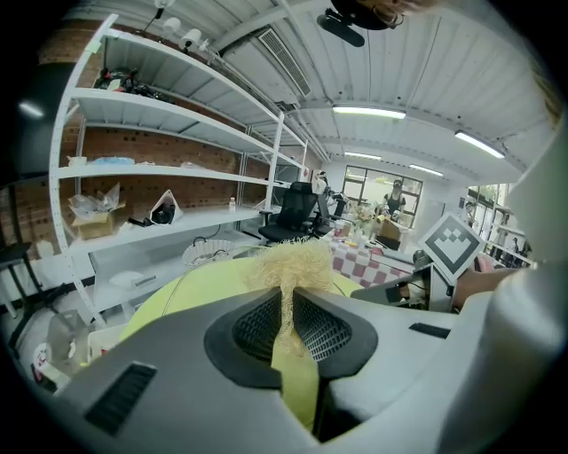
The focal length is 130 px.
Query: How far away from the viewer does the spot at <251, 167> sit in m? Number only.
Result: 2.25
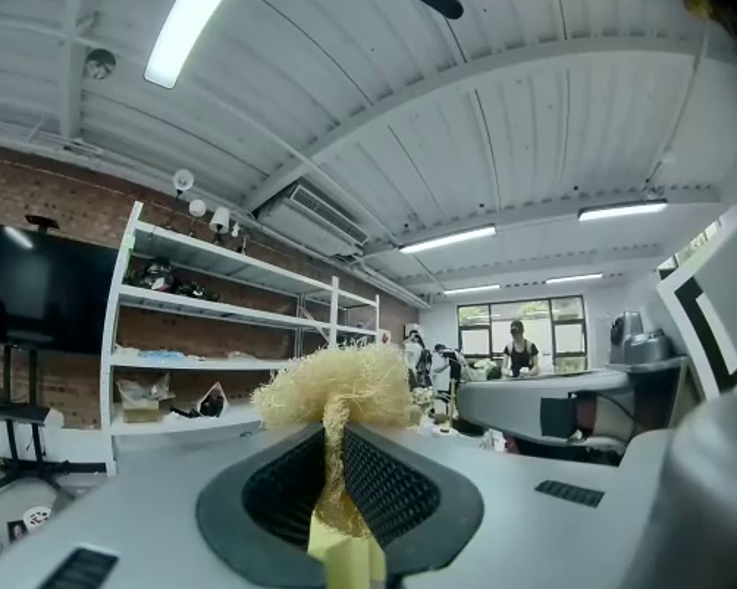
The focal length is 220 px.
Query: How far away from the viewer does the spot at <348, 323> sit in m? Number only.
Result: 3.75
